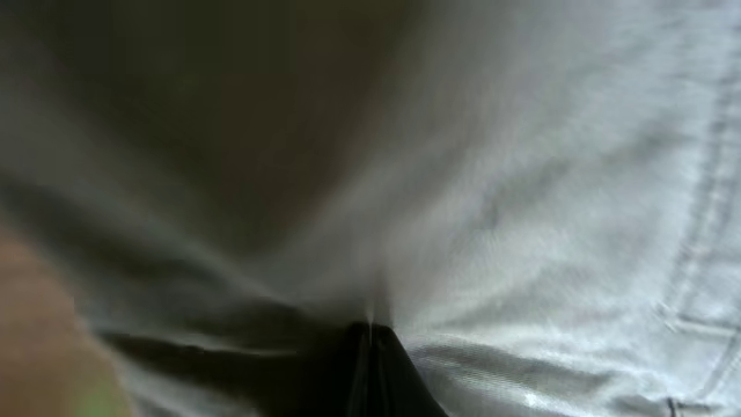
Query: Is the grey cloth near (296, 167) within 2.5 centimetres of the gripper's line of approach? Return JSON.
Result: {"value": false}
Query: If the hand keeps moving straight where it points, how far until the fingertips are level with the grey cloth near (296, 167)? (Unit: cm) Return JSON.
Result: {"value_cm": 1.1}
